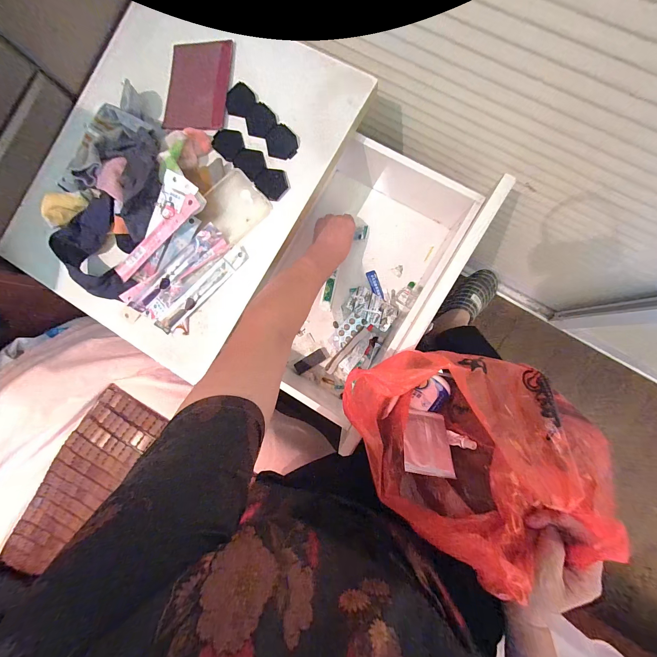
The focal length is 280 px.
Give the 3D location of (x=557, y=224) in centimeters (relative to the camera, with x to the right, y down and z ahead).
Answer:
(47.1, -21.3, 57.4)

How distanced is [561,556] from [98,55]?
0.984 meters

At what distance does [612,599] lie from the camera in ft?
3.219

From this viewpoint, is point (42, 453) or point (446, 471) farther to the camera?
point (42, 453)

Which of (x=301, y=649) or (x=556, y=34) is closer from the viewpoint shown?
(x=301, y=649)

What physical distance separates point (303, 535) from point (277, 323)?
0.653 feet

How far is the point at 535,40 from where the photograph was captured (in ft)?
1.156

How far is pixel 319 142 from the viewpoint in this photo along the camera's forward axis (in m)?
0.435

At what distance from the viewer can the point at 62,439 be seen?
51.4cm

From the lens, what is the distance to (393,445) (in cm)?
39.5

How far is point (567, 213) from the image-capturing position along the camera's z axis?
53.2 cm

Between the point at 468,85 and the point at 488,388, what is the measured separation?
0.469 metres

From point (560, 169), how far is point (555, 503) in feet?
1.628

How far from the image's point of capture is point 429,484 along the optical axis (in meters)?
0.371

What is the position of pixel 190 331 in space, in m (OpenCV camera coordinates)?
(-0.220, 0.005, 0.447)

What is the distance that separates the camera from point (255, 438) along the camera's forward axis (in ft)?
0.755

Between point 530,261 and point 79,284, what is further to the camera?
point 530,261

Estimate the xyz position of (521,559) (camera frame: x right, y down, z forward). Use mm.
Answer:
(210, 251, 304)

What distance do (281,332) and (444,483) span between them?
0.289 metres

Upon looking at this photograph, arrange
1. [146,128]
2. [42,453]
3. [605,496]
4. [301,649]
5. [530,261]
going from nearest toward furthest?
[301,649], [605,496], [146,128], [42,453], [530,261]

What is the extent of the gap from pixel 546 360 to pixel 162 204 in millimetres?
1124

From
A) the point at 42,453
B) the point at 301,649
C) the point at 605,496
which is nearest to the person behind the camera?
the point at 301,649

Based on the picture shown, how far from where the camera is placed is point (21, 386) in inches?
18.82
